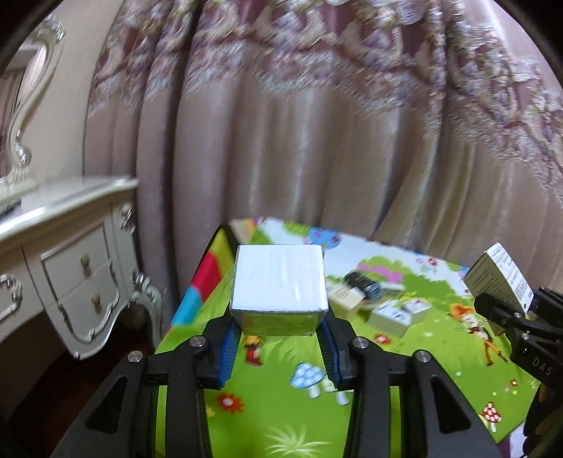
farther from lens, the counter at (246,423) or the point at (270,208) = The point at (270,208)
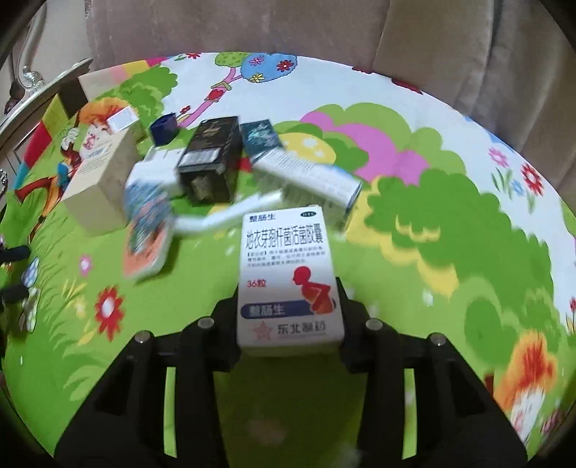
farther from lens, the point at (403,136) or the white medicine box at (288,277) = The point at (403,136)
